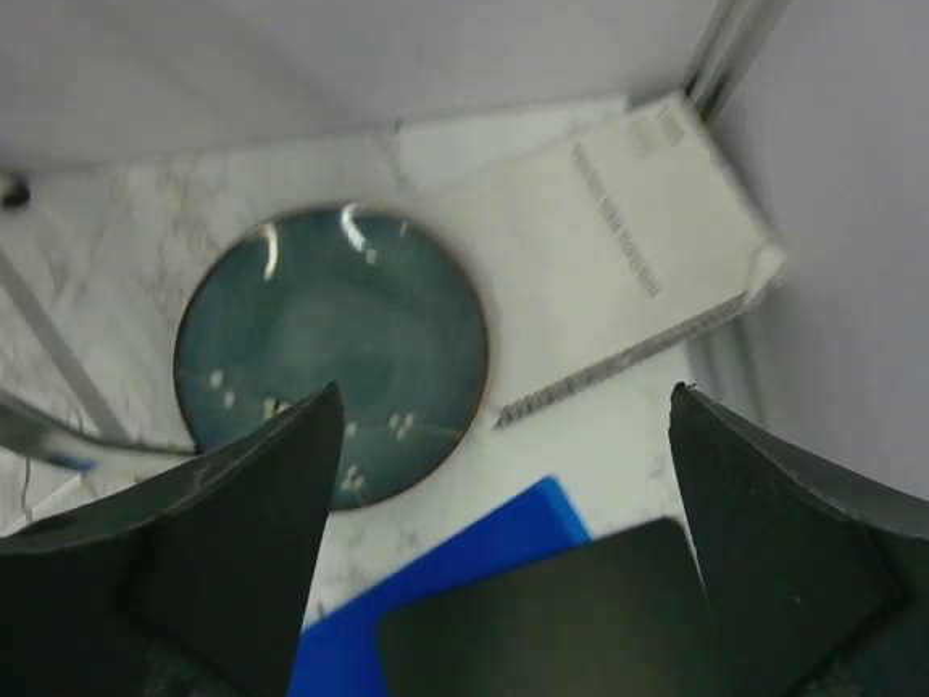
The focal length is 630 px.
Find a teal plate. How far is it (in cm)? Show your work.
Position in the image: (331, 347)
Endpoints: (196, 291), (477, 410)
Apparent size = √((477 - 196)² + (410 - 291)²) = 305 px
Real size ≈ 21.0 cm
Distance = focal length · real size / apparent size = 630 · 21.0 / 305 = 43.4 cm
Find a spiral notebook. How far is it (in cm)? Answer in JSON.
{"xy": [613, 250], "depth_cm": 46.8}
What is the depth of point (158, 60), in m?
0.387
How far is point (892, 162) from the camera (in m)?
0.325
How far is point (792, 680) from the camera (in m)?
0.084
